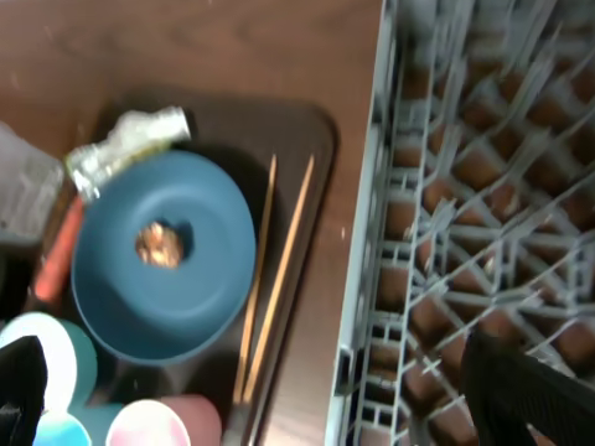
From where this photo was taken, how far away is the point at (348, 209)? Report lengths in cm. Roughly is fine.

I'd estimate 39 centimetres.

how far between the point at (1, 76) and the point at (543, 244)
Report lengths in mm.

My estimate is 715 millimetres.

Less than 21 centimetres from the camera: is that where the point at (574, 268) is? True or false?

False

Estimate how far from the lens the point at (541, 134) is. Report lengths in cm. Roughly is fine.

That's 35 centimetres.

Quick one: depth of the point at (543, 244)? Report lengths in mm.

That's 337 millimetres.

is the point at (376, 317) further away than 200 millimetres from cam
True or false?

True

